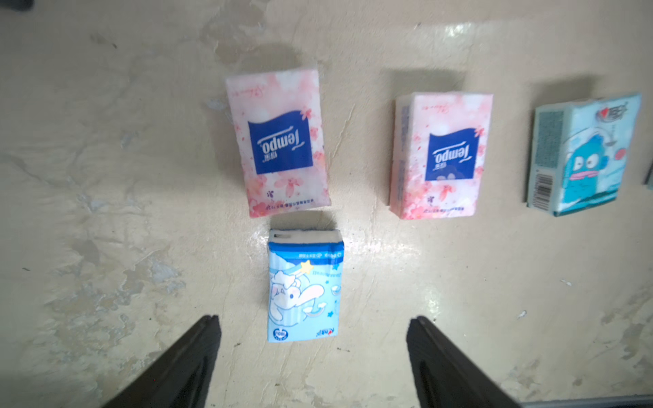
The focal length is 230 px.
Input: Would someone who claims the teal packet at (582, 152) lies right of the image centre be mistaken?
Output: no
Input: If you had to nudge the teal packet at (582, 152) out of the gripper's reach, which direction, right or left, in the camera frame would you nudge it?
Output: right
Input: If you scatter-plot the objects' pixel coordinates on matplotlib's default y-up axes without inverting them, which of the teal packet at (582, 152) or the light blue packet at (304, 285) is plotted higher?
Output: the light blue packet
